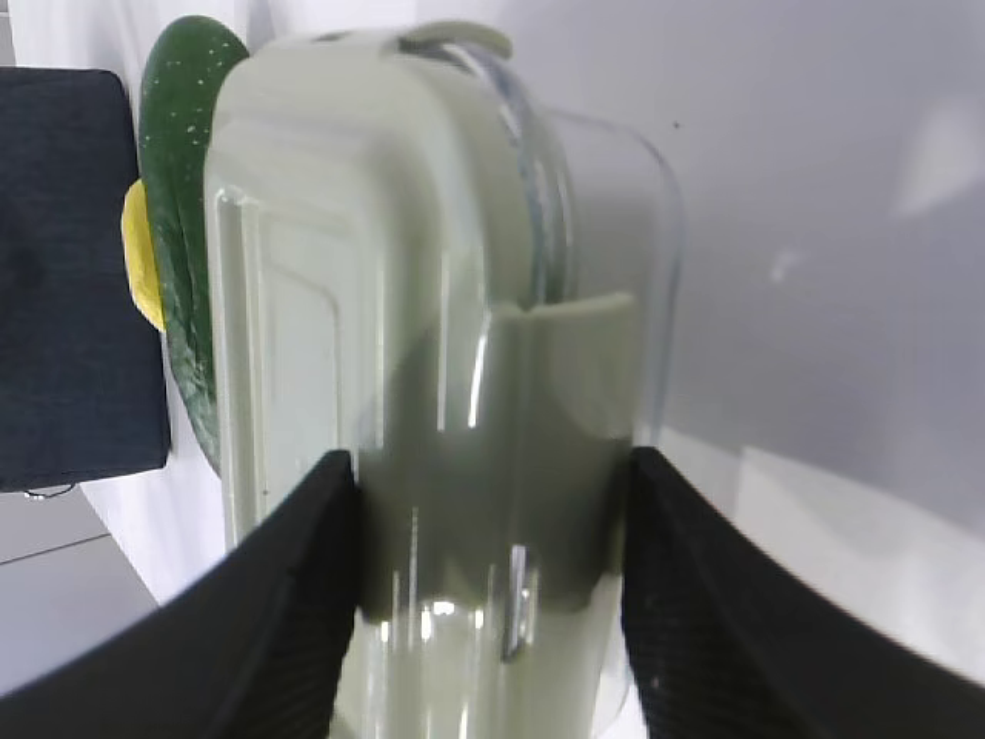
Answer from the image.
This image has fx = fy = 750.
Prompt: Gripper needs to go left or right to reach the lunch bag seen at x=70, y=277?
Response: left

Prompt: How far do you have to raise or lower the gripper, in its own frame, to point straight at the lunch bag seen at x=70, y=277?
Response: down: 65 mm

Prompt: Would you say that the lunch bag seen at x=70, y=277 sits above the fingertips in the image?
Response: yes

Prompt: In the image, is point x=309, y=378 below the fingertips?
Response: no

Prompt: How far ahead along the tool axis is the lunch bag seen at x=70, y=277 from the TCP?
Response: approximately 295 mm

